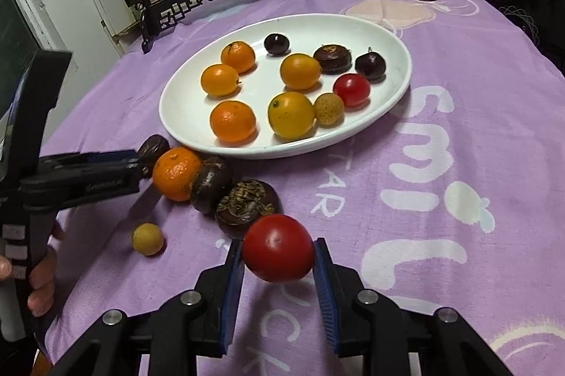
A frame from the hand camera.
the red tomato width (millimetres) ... 31
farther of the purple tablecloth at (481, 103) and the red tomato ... purple tablecloth
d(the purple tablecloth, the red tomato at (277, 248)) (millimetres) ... 234
